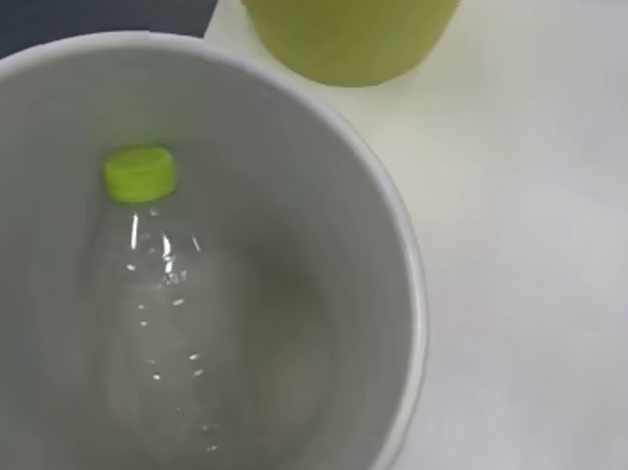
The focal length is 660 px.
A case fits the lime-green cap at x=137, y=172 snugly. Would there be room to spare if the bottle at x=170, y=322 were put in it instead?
no
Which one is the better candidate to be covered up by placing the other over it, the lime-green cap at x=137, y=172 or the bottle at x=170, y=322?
the lime-green cap
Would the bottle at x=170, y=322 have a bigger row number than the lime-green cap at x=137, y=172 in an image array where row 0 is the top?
yes
